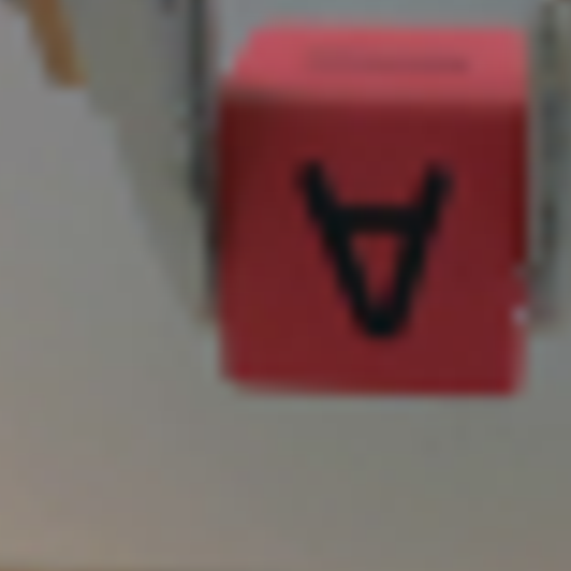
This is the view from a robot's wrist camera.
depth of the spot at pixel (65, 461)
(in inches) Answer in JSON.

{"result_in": 16.1}

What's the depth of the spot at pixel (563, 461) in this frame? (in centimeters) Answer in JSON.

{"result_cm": 38.2}

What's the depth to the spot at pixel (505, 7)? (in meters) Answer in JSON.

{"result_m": 0.297}

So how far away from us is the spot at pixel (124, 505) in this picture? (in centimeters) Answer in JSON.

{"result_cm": 41.6}

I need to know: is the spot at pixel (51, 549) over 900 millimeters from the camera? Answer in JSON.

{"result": false}

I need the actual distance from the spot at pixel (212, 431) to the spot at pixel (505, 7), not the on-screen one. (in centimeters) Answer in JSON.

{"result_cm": 14.6}

